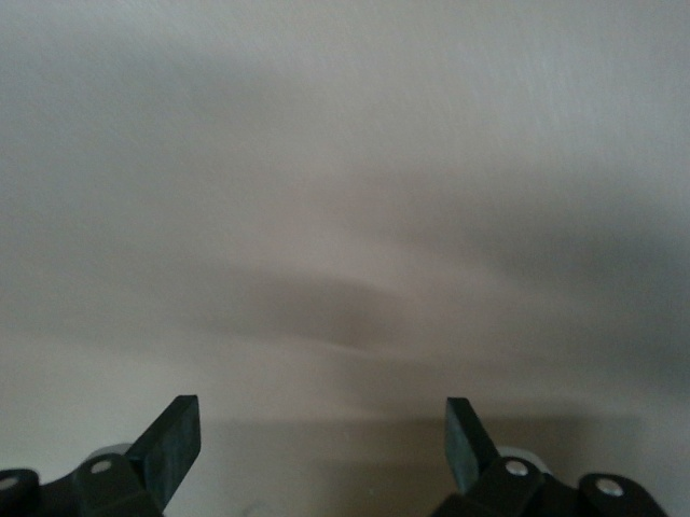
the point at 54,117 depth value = 0.176 m
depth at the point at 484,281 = 0.195 m
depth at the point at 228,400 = 0.226 m
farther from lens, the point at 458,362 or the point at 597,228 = the point at 458,362
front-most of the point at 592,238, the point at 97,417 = the point at 592,238
